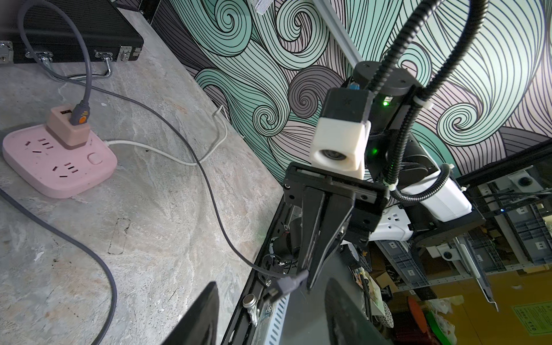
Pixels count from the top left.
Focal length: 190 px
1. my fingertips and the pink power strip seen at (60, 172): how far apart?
Around 0.345 metres
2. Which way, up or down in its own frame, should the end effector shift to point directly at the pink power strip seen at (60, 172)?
Down
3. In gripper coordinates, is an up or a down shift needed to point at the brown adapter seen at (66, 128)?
Up
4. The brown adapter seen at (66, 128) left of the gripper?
Yes
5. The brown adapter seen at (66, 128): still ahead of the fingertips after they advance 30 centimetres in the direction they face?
No
